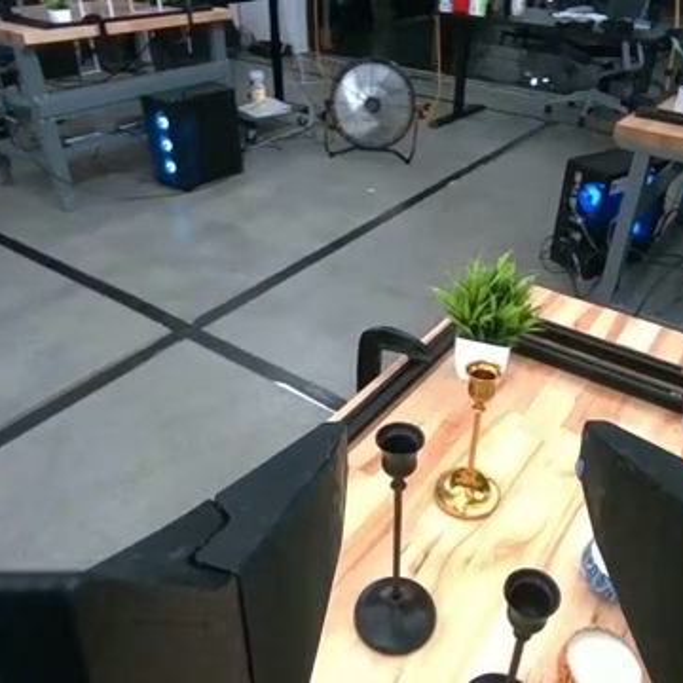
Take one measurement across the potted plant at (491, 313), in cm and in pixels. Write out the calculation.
True size ≈ 14.0 cm
Edges: (476, 260), (506, 366)
Size in the image = √((506 − 476)² + (366 − 260)²) = 110 px
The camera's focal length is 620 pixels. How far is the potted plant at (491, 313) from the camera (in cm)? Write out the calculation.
Distance = focal length × true size ÷ size in the image = 620 × 14.0 ÷ 110 = 78.9 cm
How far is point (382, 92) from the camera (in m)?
4.397
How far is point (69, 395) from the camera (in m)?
2.117
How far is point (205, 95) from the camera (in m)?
3.661
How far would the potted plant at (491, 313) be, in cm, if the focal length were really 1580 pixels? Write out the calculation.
Distance = focal length × true size ÷ size in the image = 1580 × 14.0 ÷ 110 = 201.1 cm
